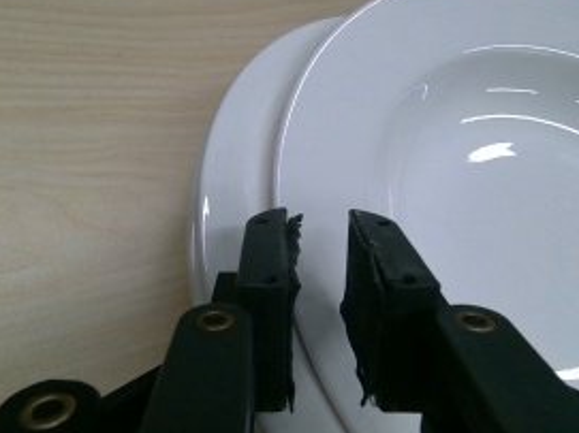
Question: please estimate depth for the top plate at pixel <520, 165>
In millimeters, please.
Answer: 187

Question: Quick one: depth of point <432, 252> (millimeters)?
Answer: 162

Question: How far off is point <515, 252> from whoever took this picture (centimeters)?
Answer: 17.4

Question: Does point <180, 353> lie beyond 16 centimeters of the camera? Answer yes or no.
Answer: No

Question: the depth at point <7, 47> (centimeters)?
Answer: 17.0

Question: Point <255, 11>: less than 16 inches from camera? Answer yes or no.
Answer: Yes

